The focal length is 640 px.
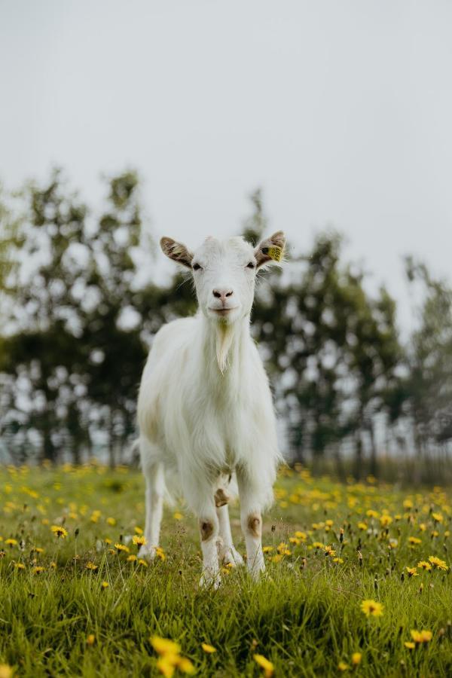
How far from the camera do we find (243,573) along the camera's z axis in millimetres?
3811

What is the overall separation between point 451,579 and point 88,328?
1769 cm

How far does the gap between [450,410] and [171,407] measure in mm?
16362

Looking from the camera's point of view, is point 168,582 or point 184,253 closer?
point 168,582

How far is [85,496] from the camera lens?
10.4m

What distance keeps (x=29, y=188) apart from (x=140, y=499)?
49.3 ft

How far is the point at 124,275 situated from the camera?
69.8 ft

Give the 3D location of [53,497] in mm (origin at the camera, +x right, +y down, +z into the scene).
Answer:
(-2726, 2500, 10016)

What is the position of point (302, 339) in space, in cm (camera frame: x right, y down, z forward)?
(260, 1, 2161)

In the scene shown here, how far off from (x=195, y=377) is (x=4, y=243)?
18.0 metres

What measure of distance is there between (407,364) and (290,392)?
12.9 ft

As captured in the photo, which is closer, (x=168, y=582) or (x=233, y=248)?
(x=168, y=582)

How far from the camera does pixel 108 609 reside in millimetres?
3242

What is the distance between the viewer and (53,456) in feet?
64.5

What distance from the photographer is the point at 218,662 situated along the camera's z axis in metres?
2.96

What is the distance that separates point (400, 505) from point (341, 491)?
2727mm

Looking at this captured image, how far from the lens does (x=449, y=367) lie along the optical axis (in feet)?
65.2

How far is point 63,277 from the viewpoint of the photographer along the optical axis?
834 inches

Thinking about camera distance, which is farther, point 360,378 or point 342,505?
point 360,378

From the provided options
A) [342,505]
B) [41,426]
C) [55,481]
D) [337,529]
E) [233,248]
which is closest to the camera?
[233,248]

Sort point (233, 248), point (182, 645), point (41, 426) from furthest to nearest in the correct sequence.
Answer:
point (41, 426), point (233, 248), point (182, 645)

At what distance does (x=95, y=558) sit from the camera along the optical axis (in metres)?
4.33

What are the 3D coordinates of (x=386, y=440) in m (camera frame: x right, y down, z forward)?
(5.08, 3.21, 20.16)
